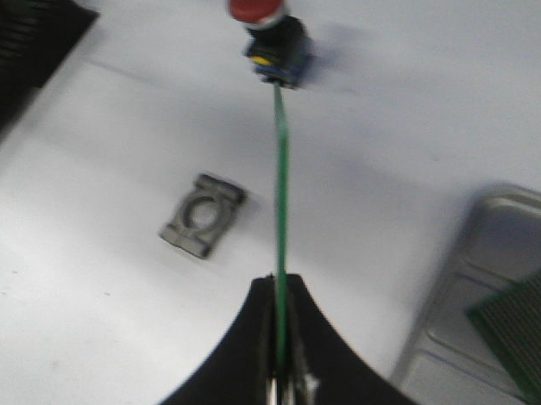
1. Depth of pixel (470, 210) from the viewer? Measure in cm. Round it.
23
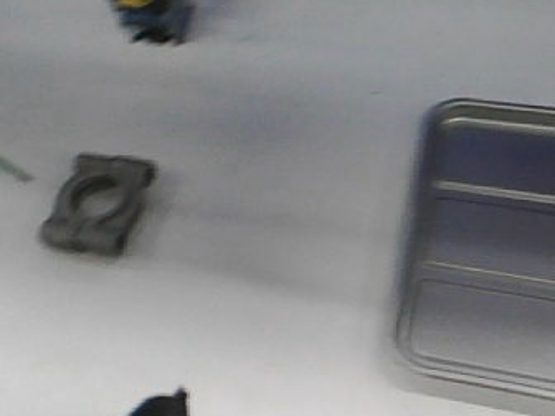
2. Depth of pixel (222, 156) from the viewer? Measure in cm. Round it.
42
